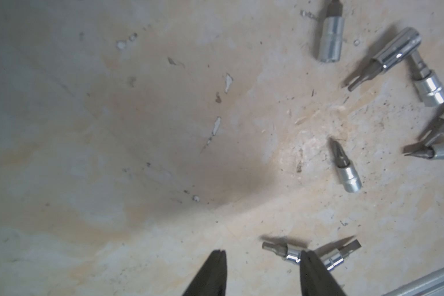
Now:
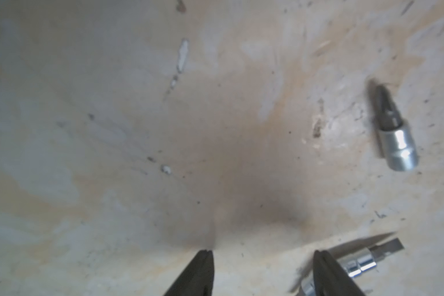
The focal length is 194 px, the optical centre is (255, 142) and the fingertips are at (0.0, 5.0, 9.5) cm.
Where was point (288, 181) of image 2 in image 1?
[281, 202]
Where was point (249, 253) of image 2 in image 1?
[252, 260]
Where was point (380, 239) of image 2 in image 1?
[345, 241]
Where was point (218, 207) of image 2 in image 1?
[231, 224]
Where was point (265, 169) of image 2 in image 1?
[265, 195]
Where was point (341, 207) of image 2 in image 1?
[317, 219]
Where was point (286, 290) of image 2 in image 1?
[280, 291]
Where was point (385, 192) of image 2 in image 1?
[345, 207]
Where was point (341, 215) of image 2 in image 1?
[317, 225]
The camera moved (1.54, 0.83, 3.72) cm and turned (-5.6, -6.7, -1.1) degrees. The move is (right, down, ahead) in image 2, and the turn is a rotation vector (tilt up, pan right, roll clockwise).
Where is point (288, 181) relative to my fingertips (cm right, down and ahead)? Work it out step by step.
In image 1: (281, 202)
Lens distortion: small
Without the rotation = (281, 202) rotated by (5.6, 6.7, 1.1) degrees = (303, 184)
Shift in x = 303 - 288 = 15 px
Pixels from centre = 303 - 255 = 48 px
Depth = (focal length * move right - pixels from centre * move ahead) / shift = (194 * 1.54 - 48 * 3.72) / 15 = (298.76 - 178.56) / 15 = 120.2 / 15 = 8.0 cm
Right of the camera = (x - centre x) * depth / focal length = (288 - 255) * 8.0 / 194 = 1.4 cm
Down from the camera = (y - centre y) * depth / focal length = (181 - 142) * 8.0 / 194 = 1.6 cm
Offset = (right, down, depth) - fingertips = (1.4, 1.6, 8.0) - (0.0, 5.0, 9.5) = (1.4, -3.4, -1.5) cm
Would the fingertips close on that exact spot? no
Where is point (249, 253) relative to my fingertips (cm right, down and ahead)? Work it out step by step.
In image 1: (252, 260)
Lens distortion: small
Without the rotation = (252, 260) rotated by (5.6, 6.7, 1.1) degrees = (272, 236)
Shift in x = 272 - 249 = 23 px
Pixels from centre = 272 - 255 = 17 px
Depth = (focal length * move right - pixels from centre * move ahead) / shift = (194 * 1.54 - 17 * 3.72) / 23 = (298.76 - 63.24) / 23 = 235.52 / 23 = 10.2 cm
Right of the camera: about -0.3 cm
Down from the camera: about 5.4 cm
Offset = (right, down, depth) - fingertips = (-0.3, 5.4, 10.2) - (0.0, 5.0, 9.5) = (-0.3, 0.4, 0.7) cm
Would the fingertips close on that exact spot? yes
